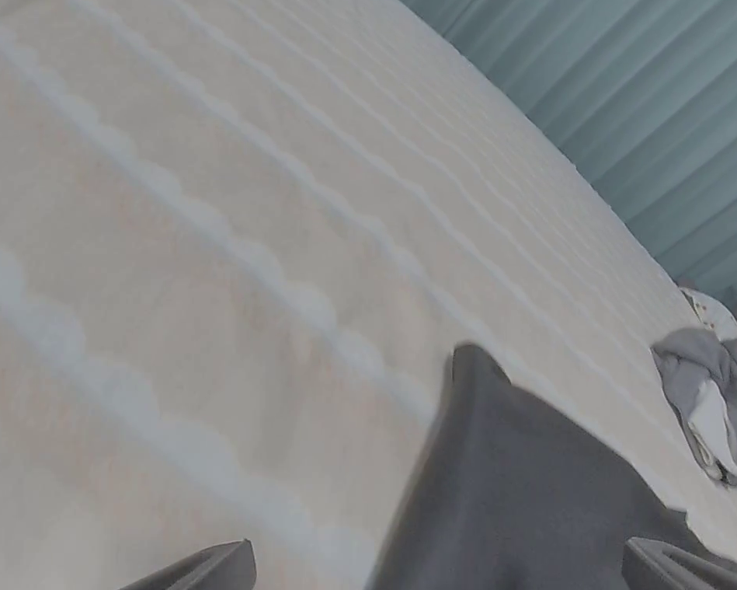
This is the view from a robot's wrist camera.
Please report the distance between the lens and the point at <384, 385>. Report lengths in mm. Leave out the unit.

165

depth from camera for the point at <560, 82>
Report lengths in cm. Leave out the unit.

125.9

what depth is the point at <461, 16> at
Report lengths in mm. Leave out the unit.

1296

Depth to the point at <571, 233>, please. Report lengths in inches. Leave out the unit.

20.7

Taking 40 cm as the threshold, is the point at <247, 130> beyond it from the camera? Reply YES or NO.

NO

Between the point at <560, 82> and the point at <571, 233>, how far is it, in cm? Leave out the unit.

106.7

